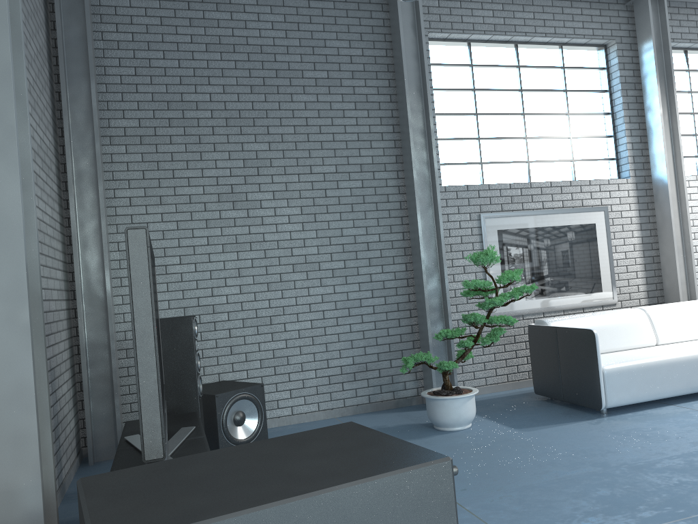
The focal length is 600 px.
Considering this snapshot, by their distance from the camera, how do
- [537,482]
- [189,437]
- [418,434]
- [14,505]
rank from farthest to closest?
[418,434] > [537,482] > [189,437] > [14,505]

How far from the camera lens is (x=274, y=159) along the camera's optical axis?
5291 millimetres

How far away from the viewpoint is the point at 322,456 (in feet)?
1.53

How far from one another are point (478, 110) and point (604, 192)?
1574 mm

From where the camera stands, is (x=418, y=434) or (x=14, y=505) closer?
(x=14, y=505)

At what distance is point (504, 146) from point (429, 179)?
1208 millimetres

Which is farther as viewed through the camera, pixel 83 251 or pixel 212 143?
pixel 212 143

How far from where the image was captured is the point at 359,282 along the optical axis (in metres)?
5.45

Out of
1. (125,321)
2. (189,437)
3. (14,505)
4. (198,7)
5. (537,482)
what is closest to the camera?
(14,505)

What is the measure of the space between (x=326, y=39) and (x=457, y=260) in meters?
2.37

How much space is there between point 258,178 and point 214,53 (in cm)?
113

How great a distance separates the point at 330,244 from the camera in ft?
17.7

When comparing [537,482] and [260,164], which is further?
[260,164]

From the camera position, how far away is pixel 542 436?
4.16 meters

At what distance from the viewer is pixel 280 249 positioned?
207 inches

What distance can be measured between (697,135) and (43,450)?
24.0 ft

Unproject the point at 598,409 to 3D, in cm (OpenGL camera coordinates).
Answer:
(187, -110, -454)

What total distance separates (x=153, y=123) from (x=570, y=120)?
426cm

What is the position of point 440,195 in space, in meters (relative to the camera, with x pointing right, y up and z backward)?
(0.87, 0.63, -5.74)

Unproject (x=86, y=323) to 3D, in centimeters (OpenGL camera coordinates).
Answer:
(-198, -46, -458)

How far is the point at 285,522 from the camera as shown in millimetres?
377

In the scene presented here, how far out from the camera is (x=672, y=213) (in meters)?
6.16

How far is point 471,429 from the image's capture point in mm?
4512
